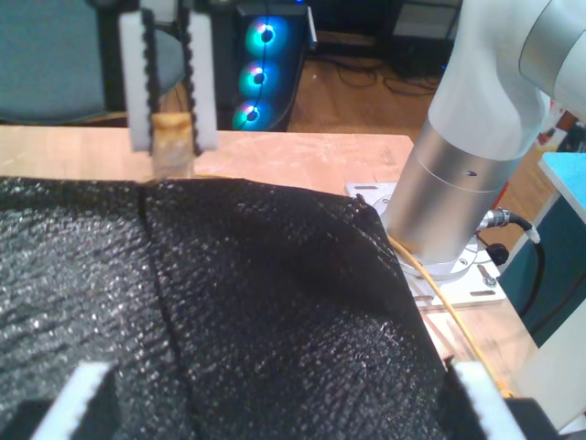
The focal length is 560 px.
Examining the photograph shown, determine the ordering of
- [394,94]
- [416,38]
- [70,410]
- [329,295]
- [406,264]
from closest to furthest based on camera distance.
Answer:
[70,410], [329,295], [406,264], [394,94], [416,38]

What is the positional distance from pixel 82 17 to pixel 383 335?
127.9cm

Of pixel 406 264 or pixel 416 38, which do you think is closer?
pixel 406 264

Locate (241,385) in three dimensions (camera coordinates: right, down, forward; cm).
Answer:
(-3.6, 10.9, 38.1)

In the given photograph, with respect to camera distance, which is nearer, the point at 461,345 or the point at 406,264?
the point at 461,345

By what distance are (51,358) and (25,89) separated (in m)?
0.959

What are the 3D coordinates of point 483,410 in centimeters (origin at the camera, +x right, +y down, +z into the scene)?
(3.7, 3.6, 10.9)

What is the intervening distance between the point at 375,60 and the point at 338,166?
221.9 centimetres

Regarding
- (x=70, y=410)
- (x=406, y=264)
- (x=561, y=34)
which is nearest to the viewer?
(x=70, y=410)

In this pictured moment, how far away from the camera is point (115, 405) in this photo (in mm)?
125

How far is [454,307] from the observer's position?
1.893 feet

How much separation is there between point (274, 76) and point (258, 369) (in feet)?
4.859

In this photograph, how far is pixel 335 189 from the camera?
682 millimetres

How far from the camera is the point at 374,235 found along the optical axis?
0.516 meters

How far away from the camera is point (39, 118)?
1140 millimetres

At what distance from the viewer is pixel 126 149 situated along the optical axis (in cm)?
64.8

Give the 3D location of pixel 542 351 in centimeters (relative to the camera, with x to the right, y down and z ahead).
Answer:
(22.2, 11.3, 50.3)

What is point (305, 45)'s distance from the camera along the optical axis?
1.741 m

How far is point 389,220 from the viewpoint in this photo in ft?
1.976

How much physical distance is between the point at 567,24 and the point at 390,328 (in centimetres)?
25.2

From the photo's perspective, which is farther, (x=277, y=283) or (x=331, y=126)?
(x=331, y=126)

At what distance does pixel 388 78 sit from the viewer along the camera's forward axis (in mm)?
2677

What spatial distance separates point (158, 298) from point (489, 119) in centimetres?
30.4
